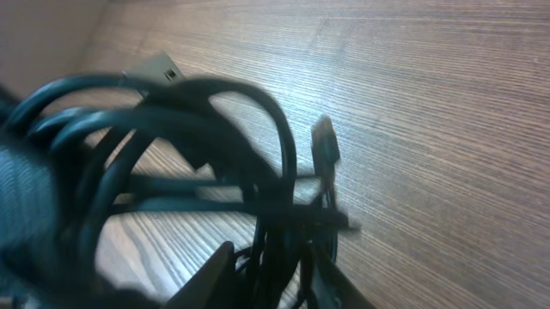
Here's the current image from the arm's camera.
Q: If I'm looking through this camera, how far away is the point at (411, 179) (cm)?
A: Approximately 21.2 cm.
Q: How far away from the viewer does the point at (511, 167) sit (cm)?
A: It's 18.2 cm away.
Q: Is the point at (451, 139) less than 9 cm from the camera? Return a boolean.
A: false
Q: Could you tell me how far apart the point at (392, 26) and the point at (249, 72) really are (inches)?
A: Straight line: 6.4 in.
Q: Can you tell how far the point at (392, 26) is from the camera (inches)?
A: Roughly 10.0 in from the viewpoint.
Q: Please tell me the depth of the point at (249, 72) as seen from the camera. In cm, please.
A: That's 33.7 cm.
